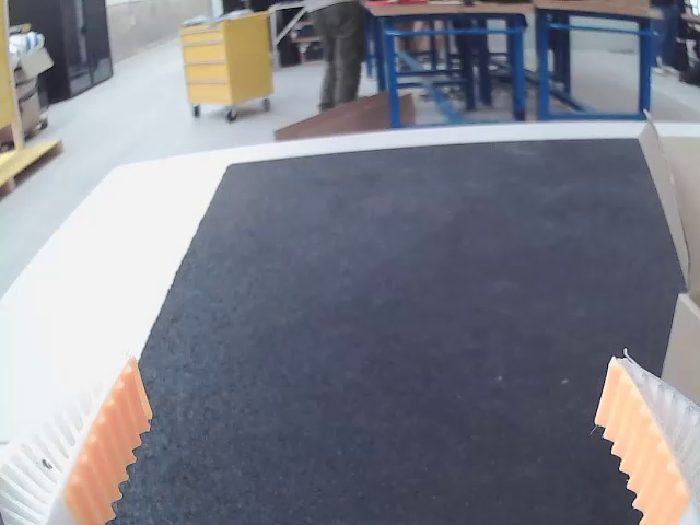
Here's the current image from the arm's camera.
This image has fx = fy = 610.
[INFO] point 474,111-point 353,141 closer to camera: point 353,141
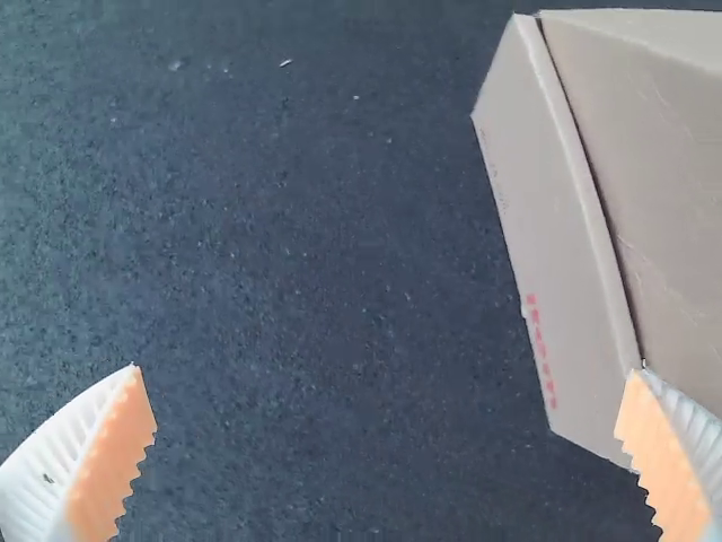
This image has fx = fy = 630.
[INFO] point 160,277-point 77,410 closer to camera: point 77,410
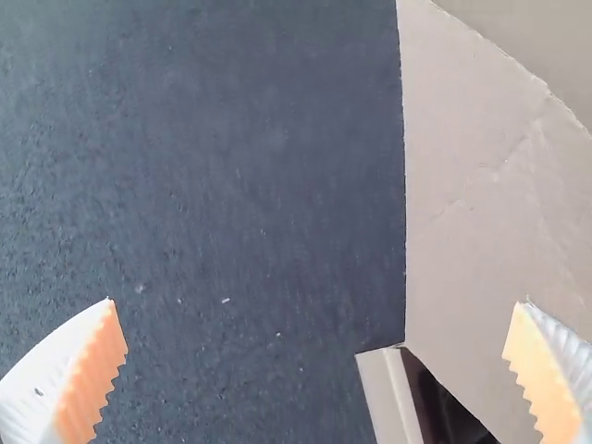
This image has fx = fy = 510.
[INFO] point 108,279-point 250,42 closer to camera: point 108,279
